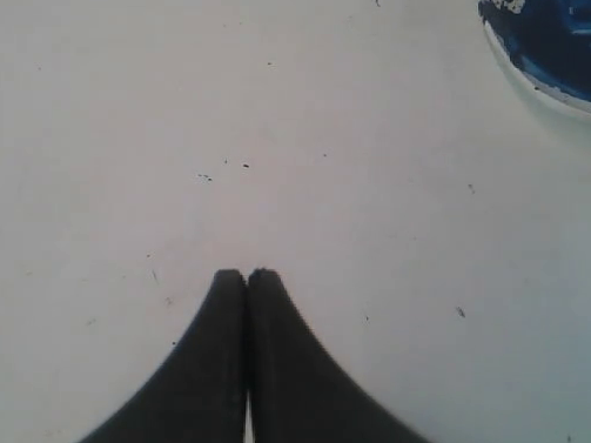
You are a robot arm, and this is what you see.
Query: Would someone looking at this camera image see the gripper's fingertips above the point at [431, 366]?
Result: yes
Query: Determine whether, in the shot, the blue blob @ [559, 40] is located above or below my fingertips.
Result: above
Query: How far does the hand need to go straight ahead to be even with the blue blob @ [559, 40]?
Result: about 10.6 inches
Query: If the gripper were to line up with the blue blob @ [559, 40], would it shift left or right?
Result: right
